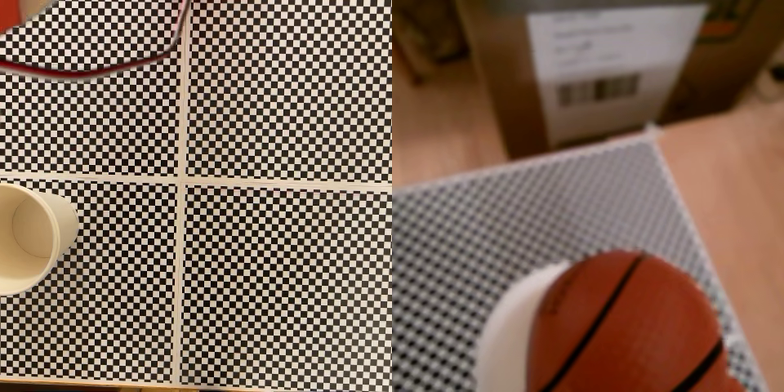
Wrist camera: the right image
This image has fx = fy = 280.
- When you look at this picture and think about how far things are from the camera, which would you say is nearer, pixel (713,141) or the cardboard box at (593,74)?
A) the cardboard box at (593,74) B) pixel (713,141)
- B) pixel (713,141)
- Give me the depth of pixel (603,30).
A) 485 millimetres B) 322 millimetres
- B) 322 millimetres
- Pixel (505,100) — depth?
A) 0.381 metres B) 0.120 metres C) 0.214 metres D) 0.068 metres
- A) 0.381 metres
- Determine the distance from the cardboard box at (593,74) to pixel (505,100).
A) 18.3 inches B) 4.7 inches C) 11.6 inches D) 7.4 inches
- B) 4.7 inches
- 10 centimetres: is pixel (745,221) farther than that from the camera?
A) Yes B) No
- A) Yes
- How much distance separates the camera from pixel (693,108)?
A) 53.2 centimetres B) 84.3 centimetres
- A) 53.2 centimetres
